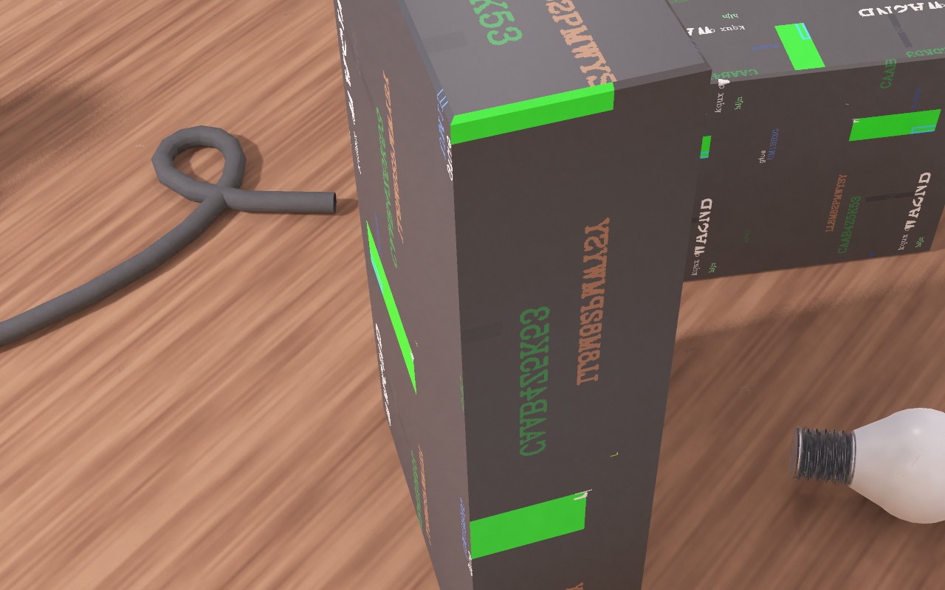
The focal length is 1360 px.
- Distance of the spot at column 54, row 269 relative to the bulb at pixel column 881, row 462?
(1) 242 millimetres
(2) 471 millimetres
- 1
- What's the camera depth reading for the spot at column 392, row 419?
(1) 566 millimetres
(2) 351 millimetres
(3) 217 millimetres
(4) 914 millimetres
- 2
- Of the two, the bulb at pixel column 881, row 462 and the spot at column 509, row 144, which one is farther back?
(1) the spot at column 509, row 144
(2) the bulb at pixel column 881, row 462
- 2
- Please report the distance between the lens and the spot at column 328, row 261.
(1) 407 millimetres
(2) 221 millimetres
- 1
- What's the z-distance of the spot at column 937, row 193 from the camera?
(1) 198 millimetres
(2) 384 millimetres
- 2
